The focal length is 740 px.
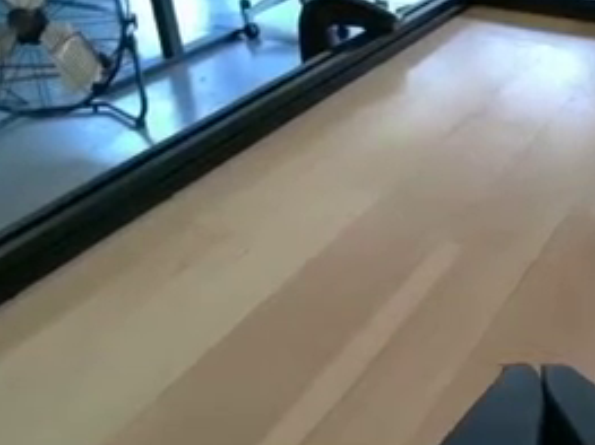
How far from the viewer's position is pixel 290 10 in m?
3.552

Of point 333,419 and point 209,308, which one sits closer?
point 333,419

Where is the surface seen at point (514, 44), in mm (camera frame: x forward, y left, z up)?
(571, -173, 143)

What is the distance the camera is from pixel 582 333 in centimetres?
27.7

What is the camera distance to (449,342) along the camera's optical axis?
0.931ft

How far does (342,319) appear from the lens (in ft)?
0.997

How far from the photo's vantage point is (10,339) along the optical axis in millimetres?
322

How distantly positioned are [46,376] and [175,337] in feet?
0.158

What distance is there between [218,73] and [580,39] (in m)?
2.536

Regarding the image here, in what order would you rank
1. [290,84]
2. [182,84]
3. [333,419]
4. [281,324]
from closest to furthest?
[333,419] → [281,324] → [290,84] → [182,84]

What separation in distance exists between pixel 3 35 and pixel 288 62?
1.017 metres

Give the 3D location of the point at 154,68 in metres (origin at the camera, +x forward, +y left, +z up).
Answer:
(3.066, 0.525, 0.590)

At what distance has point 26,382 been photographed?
0.298 metres

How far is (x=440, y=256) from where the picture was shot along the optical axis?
33.4cm

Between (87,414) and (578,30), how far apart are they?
1.639 feet

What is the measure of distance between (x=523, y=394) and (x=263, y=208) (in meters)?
0.305

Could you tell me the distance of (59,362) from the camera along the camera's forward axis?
1.005 feet

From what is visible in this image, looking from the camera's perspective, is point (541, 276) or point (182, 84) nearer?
point (541, 276)

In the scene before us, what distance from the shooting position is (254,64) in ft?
10.230

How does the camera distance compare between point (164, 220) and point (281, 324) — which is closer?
point (281, 324)

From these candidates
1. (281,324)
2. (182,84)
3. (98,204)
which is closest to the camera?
(281,324)

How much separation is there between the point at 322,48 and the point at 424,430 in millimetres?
400

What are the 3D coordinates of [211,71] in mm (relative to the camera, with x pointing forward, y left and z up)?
(3050, 313, 588)
